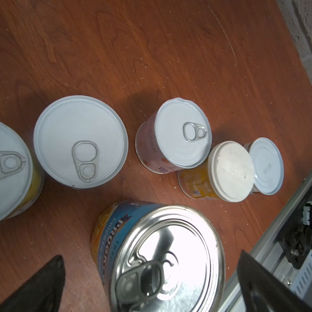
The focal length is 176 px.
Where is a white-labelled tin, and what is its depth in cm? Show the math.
Position in the image: (79, 143)
Endpoints: (39, 161), (121, 121)
Apparent size = sqrt((121 - 39)**2 + (161 - 121)**2) = 91 px
Actual size ~ 7.4 cm
Depth = focal length * actual size / apparent size = 176 * 7.4 / 91 = 14.3 cm
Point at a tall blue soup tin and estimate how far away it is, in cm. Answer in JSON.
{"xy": [163, 257], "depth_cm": 11.7}
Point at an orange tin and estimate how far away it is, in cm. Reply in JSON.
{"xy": [217, 173], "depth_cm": 18.9}
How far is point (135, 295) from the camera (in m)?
0.105
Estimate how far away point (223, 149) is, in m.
0.196
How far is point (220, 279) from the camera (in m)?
0.131
